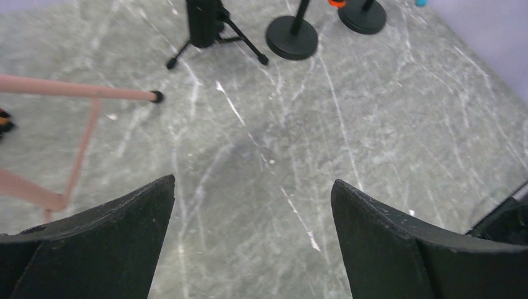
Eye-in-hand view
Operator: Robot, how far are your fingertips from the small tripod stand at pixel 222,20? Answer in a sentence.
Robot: The small tripod stand at pixel 222,20 sits 376 millimetres from the gripper's fingertips.
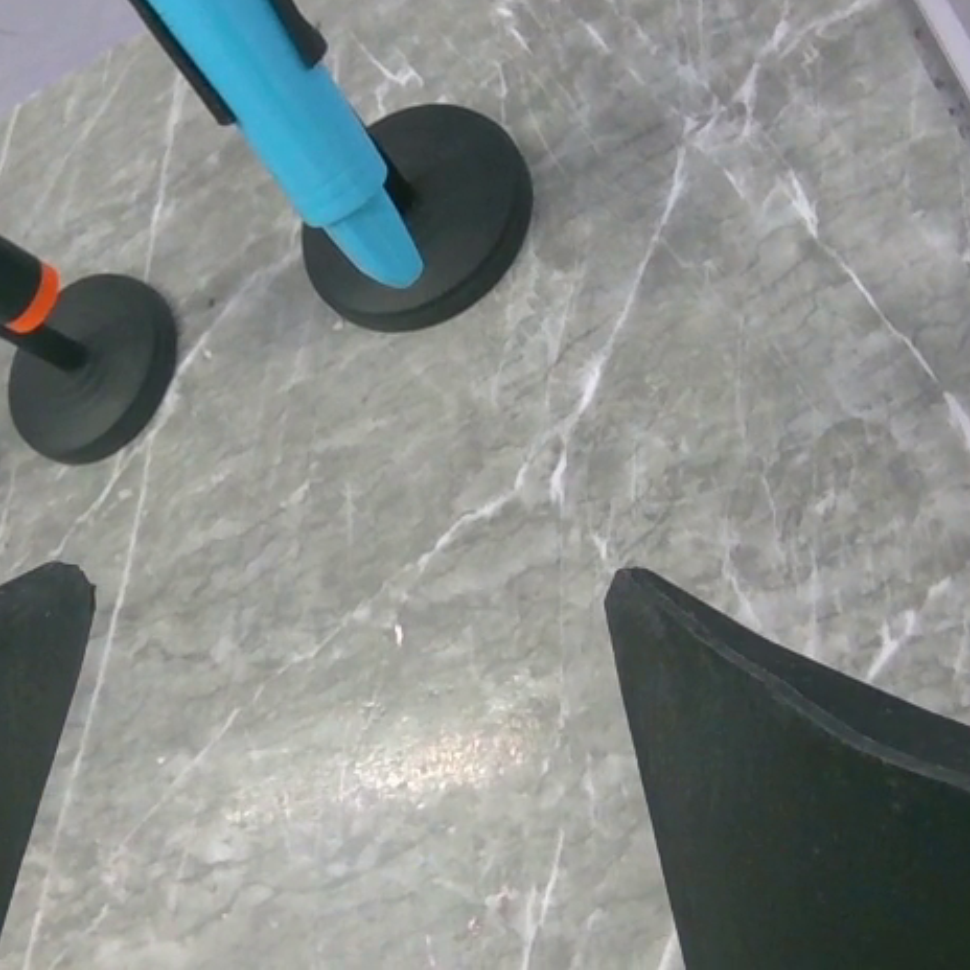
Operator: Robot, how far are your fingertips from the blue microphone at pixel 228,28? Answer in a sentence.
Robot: The blue microphone at pixel 228,28 sits 176 millimetres from the gripper's fingertips.
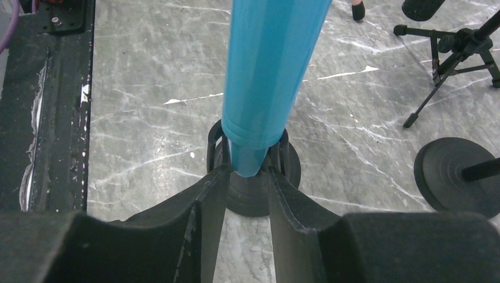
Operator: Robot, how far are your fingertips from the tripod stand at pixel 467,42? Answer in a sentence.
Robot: The tripod stand at pixel 467,42 sits 342 millimetres from the gripper's fingertips.
